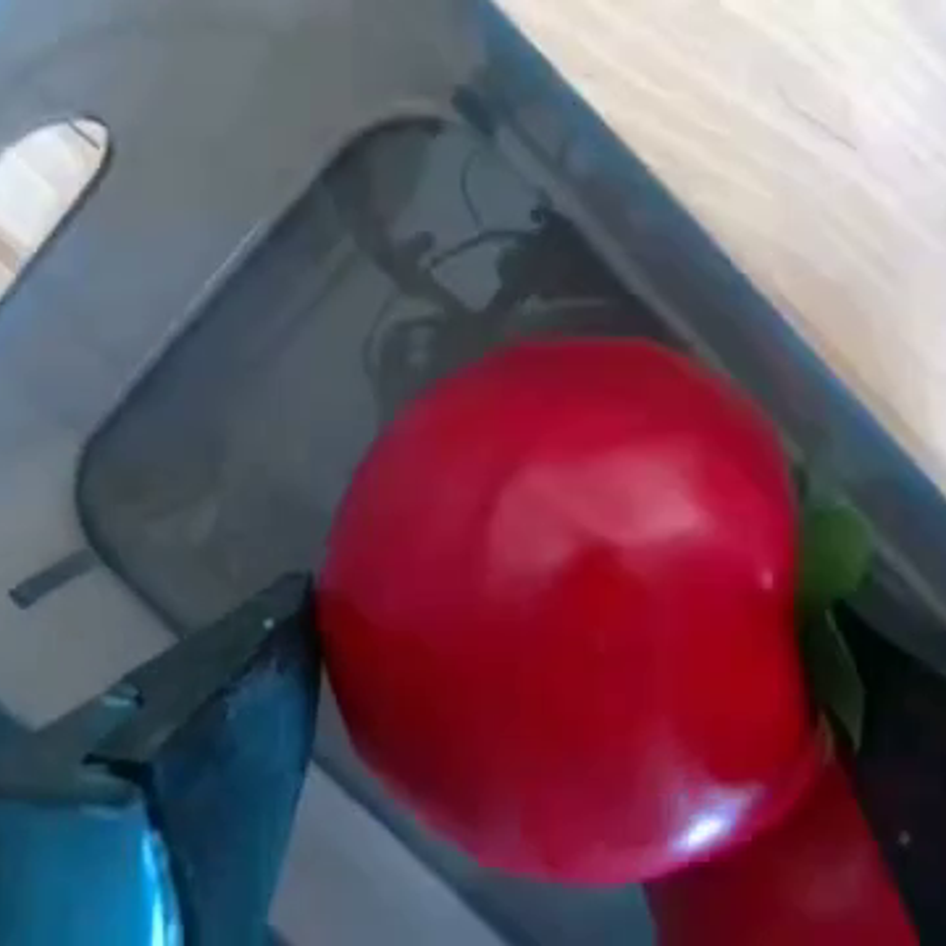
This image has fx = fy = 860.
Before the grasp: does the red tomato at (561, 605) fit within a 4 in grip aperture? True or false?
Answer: true
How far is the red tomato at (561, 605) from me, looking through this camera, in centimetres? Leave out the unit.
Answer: 9
